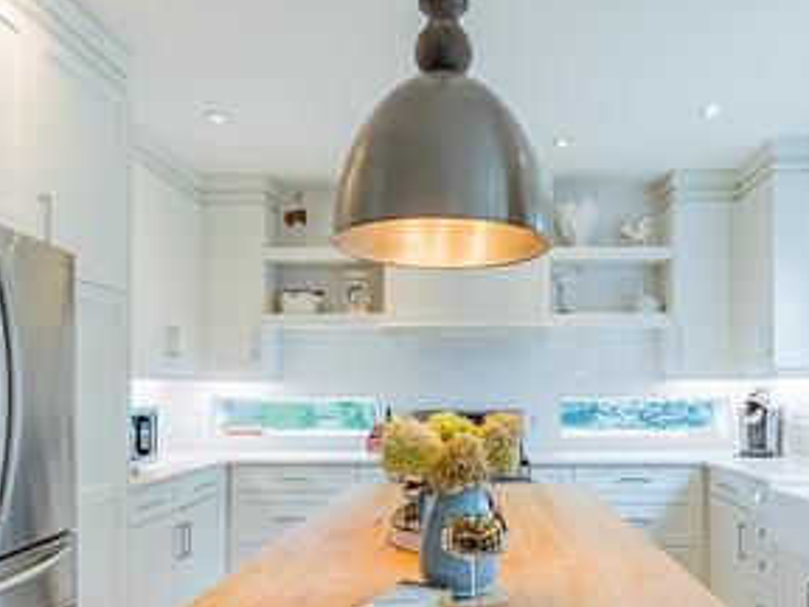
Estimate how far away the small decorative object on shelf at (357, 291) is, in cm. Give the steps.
Endpoints: (357, 269), (357, 314)
Physical size ≈ 27.7 cm
Size in pixels = 314 - 269 = 45 px
Focal length ≈ 730 px
Distance from the camera = focal length · physical size / size in pixels = 730 · 27.7 / 45 = 449.4 cm
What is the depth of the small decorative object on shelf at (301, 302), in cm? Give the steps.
Endpoints: (278, 299), (324, 299)
Physical size ≈ 28.1 cm
Size in pixels = 324 - 278 = 46 px
Distance from the camera = focal length · physical size / size in pixels = 730 · 28.1 / 46 = 445.9 cm
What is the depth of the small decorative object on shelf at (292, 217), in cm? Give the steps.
Endpoints: (294, 191), (294, 242)
Physical size ≈ 32.4 cm
Size in pixels = 242 - 191 = 51 px
Distance from the camera = focal length · physical size / size in pixels = 730 · 32.4 / 51 = 463.8 cm
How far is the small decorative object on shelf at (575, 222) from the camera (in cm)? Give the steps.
Endpoints: (578, 198), (578, 247)
Physical size ≈ 29.3 cm
Size in pixels = 247 - 198 = 49 px
Distance from the camera = focal length · physical size / size in pixels = 730 · 29.3 / 49 = 436.5 cm
